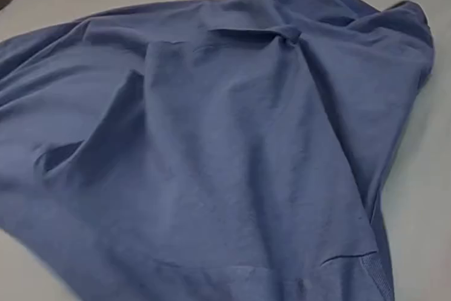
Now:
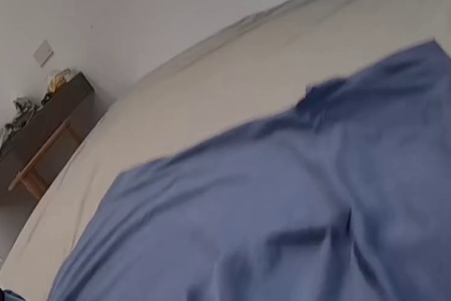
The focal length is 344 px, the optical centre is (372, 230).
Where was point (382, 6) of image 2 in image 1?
out of view
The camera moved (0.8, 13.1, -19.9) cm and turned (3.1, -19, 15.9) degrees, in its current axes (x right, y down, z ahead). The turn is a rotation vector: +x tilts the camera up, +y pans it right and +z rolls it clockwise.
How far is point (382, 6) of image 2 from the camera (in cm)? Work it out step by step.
Same point in image 1: out of view, so can't triangulate
Estimated depth ≈ 68.1 cm
